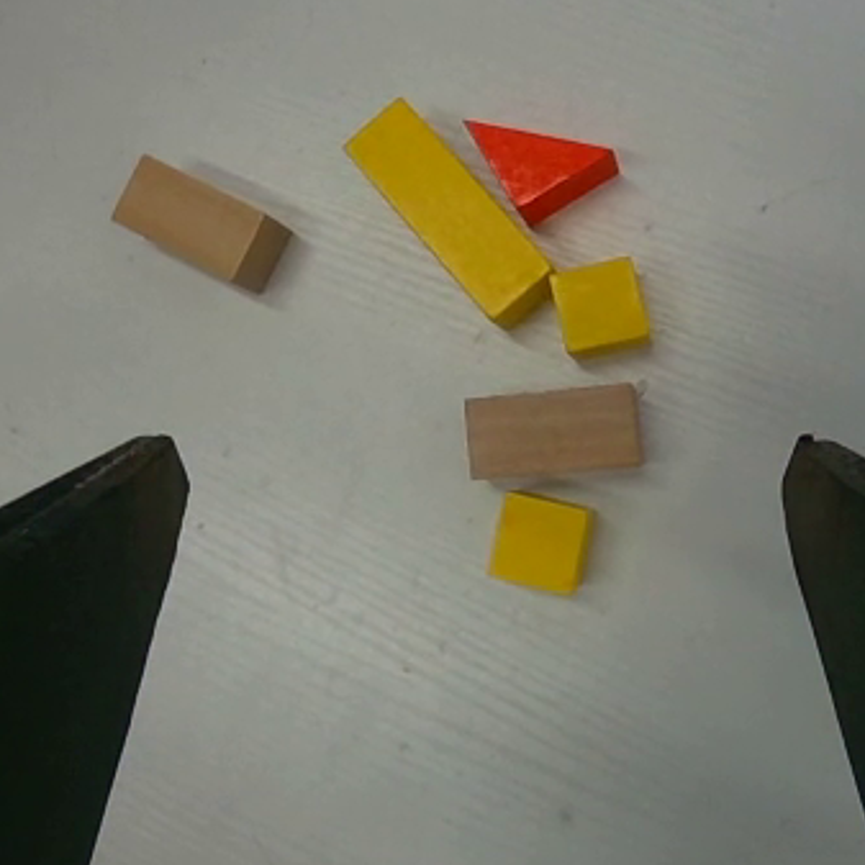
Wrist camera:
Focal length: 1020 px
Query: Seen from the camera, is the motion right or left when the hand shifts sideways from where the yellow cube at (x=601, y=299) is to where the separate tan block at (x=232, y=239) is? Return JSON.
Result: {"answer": "left"}
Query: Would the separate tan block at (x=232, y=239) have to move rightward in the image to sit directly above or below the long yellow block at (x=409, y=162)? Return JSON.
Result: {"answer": "yes"}
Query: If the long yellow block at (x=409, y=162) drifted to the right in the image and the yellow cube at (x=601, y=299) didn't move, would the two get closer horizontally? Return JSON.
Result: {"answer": "yes"}
